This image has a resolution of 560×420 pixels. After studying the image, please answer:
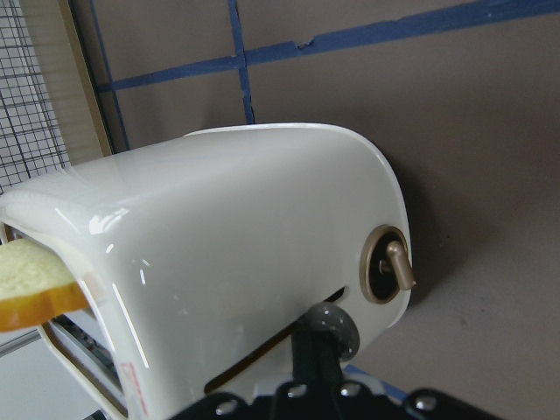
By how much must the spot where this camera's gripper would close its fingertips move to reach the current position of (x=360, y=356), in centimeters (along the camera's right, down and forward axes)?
(4.6, 5.3, 14.5)

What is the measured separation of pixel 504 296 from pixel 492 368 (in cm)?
4.9

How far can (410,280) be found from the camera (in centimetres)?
20.0

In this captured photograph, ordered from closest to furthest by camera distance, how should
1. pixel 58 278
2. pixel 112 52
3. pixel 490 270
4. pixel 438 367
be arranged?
pixel 58 278 < pixel 490 270 < pixel 438 367 < pixel 112 52

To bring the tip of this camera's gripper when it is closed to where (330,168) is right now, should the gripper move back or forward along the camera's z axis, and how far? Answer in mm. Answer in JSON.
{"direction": "forward", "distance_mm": 38}

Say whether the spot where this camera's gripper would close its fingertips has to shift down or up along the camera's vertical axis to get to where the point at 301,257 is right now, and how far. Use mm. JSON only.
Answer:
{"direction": "up", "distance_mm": 39}

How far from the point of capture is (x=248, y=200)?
6.60 inches

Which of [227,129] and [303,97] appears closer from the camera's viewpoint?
[303,97]

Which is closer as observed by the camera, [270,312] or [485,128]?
[270,312]

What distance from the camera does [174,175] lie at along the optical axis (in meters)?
0.177

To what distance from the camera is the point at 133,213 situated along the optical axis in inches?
5.93

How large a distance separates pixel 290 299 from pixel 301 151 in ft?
0.242

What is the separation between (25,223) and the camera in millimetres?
187

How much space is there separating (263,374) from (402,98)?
151 mm

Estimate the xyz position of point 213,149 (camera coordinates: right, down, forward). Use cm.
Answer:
(-3.8, -3.0, 21.1)

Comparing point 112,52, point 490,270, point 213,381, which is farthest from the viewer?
point 112,52

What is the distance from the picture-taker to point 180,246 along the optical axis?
0.486 feet

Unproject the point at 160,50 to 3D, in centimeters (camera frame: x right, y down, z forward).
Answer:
(-11.3, -14.2, 36.5)

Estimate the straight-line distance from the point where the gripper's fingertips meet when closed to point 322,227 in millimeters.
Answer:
56

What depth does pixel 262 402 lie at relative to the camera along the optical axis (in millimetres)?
114

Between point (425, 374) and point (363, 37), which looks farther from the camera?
point (425, 374)

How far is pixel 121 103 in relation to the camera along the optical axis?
0.462 metres

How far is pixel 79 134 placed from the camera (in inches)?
21.50

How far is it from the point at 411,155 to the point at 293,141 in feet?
0.213

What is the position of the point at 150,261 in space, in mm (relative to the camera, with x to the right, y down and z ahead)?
(-48, 19, 143)

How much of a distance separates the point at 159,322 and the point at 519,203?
0.540ft
